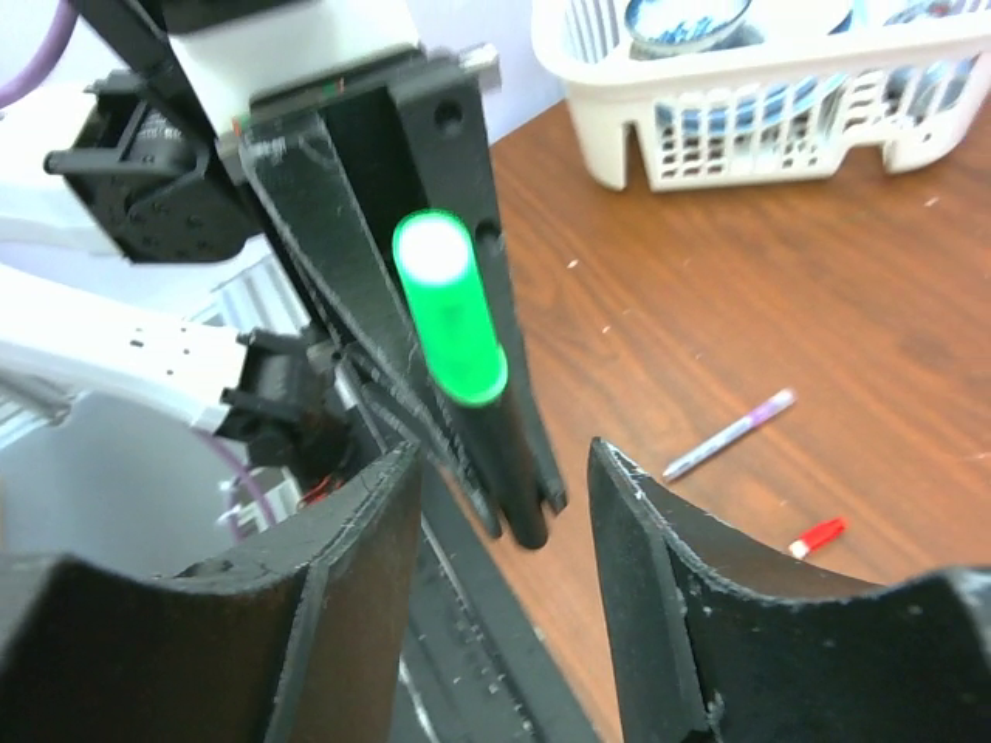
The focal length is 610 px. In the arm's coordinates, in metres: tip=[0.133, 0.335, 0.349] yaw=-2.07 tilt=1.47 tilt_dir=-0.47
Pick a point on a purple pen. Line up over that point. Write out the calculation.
Purple pen: pixel (765, 410)
Spot straight below the gripper: (502, 454)
Offset right in the picture ≈ 0.126 m
Offset up in the picture ≈ 0.176 m
Picture right, in the arm's axes = (cos(yaw), sin(yaw)) = (cos(-2.07), sin(-2.07)) = (-0.479, -0.878)
Picture up, in the arm's axes = (-sin(yaw), cos(yaw)) = (0.878, -0.479)
Move = offset right · picture right + offset up · picture up = 0.126 · (-0.479, -0.878) + 0.176 · (0.878, -0.479) = (0.094, -0.195) m
Goal = tip + move = (0.133, 0.335) + (0.094, -0.195) = (0.227, 0.140) m
Distance to move = √(0.094² + (-0.195)²) = 0.216 m
Lined up before the move (within 0.02 m)? 0.216 ≥ 0.02, so no
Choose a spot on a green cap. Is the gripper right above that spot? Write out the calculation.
Green cap: pixel (431, 240)
Spot straight below the gripper: (502, 454)
Offset right in the picture ≈ -0.001 m
Offset up in the picture ≈ 0.022 m
Picture right, in the arm's axes = (cos(yaw), sin(yaw)) = (cos(-2.07), sin(-2.07)) = (-0.479, -0.878)
Picture up, in the arm's axes = (-sin(yaw), cos(yaw)) = (0.878, -0.479)
Move = offset right · picture right + offset up · picture up = -0.001 · (-0.479, -0.878) + 0.022 · (0.878, -0.479) = (0.020, -0.010) m
Goal = tip + move = (0.133, 0.335) + (0.020, -0.010) = (0.153, 0.325) m
Distance to move = √(0.020² + (-0.010)²) = 0.022 m
Lined up (within 0.02 m)? 0.022 ≥ 0.02, so no
